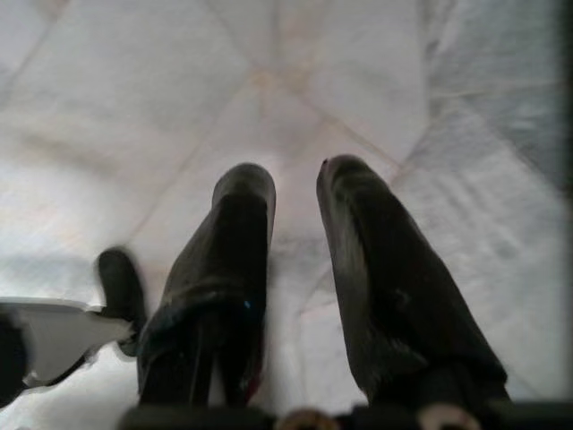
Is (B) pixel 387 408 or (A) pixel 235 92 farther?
(A) pixel 235 92

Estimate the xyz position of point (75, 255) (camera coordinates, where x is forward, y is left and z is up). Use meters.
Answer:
(0.637, 0.360, -0.078)

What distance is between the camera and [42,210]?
634 mm

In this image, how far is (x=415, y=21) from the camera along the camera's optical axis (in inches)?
25.06

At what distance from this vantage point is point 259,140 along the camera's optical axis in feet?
2.08

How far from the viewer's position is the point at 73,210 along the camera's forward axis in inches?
24.96

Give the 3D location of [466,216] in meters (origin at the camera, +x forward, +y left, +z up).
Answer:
(0.670, -0.333, -0.010)

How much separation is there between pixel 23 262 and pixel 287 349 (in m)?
0.48

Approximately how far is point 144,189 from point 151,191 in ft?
0.04

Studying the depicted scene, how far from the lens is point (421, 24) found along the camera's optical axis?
2.089ft

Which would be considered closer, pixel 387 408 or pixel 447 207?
pixel 387 408

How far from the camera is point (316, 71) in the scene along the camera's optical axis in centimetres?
63.4

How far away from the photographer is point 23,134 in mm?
632

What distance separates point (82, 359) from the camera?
0.42 m

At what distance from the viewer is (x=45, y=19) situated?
2.067 feet

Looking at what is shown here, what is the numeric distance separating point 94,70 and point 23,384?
502 millimetres

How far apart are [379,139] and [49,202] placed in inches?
22.75

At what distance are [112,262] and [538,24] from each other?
34.10 inches

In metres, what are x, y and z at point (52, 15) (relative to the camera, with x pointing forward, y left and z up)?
(0.630, 0.393, 0.332)

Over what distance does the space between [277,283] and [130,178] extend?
313 millimetres

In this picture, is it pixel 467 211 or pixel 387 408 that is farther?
pixel 467 211
